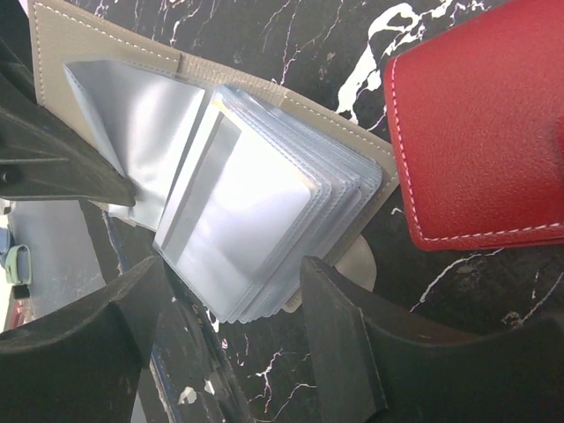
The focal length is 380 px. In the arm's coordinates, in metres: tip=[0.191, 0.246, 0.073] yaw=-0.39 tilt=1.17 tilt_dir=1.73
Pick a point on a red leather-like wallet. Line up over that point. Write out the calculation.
Red leather-like wallet: at (498, 87)
Spot straight below the gripper: (252, 262)
Offset right in the picture ≈ 0.084 m
Offset up in the picture ≈ 0.051 m
Picture right, in the arm's axes = (cos(yaw), sin(yaw)) = (cos(-0.39), sin(-0.39)) = (0.925, -0.380)
Picture up, in the arm's axes = (-sin(yaw), cos(yaw)) = (0.380, 0.925)
Move = offset right × picture right + offset up × picture up = 0.084 × (0.925, -0.380) + 0.051 × (0.380, 0.925) = (0.097, 0.015) m
New position = tip + move = (0.191, 0.246) + (0.097, 0.015) = (0.288, 0.261) m
Length of the move = √(0.097² + 0.015²) = 0.098 m
Lined up already (within 0.02 m)? 0.098 ≥ 0.02, so no
